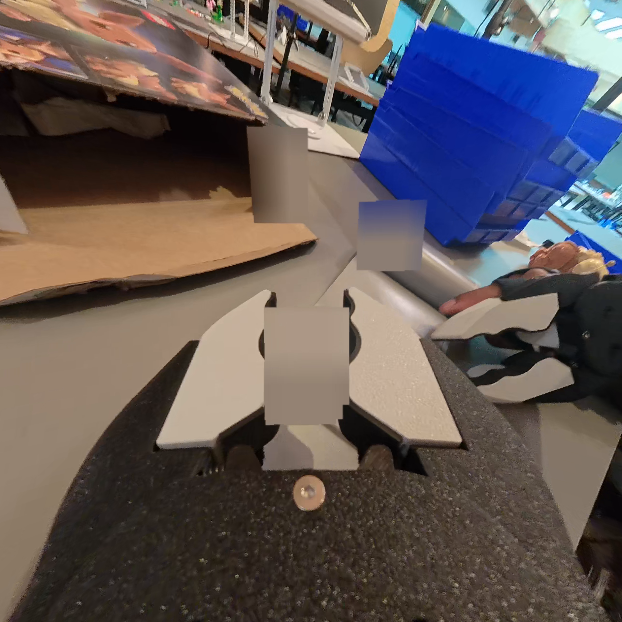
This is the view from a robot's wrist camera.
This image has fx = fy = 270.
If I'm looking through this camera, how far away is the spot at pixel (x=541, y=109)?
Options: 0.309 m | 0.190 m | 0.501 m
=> 0.309 m
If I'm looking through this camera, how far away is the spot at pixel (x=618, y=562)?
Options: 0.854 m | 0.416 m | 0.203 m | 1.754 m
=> 0.203 m
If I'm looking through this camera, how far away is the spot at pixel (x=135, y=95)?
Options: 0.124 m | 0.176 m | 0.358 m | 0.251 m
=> 0.176 m
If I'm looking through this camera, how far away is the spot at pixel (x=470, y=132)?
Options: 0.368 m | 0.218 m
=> 0.368 m
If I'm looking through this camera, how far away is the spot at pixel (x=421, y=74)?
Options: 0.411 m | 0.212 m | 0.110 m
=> 0.411 m
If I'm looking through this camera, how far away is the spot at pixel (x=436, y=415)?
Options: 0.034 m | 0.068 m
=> 0.068 m
